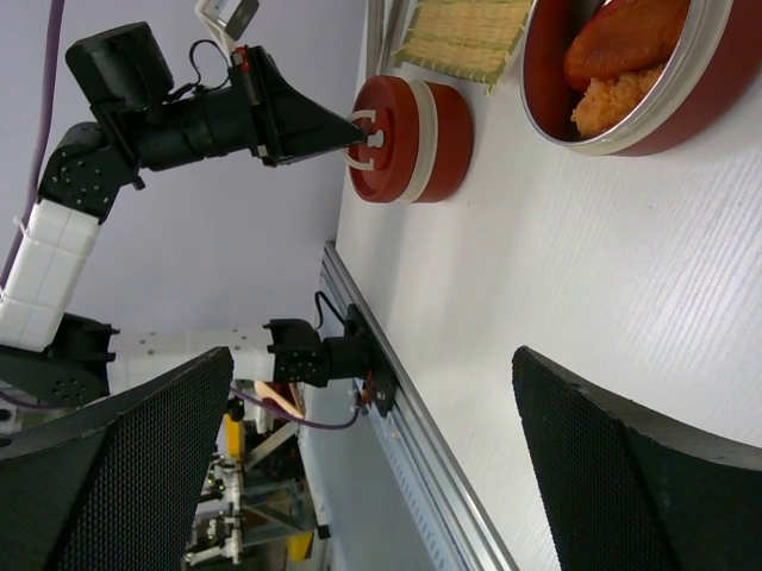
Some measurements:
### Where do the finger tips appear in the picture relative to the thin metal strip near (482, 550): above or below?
In the picture, the finger tips are above the thin metal strip near (482, 550).

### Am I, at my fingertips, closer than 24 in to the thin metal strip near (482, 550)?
Yes.

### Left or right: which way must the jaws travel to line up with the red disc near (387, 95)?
Right, I think.

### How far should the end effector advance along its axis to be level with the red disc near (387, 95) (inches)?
12.4 in more.

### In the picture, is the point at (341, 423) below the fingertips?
Yes.

